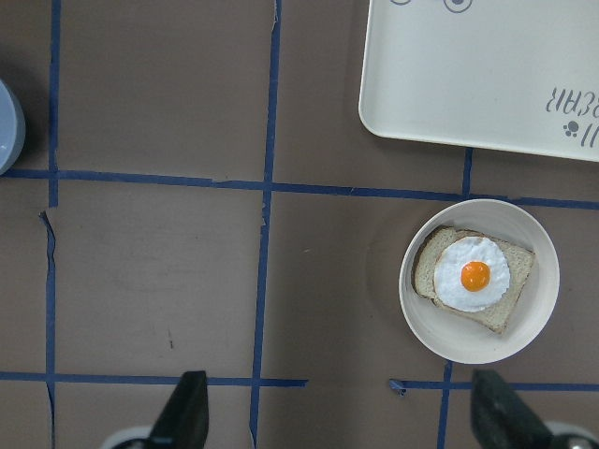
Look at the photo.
how far from the plate @ (454,337) are the gripper tips right now
~42.3 centimeters
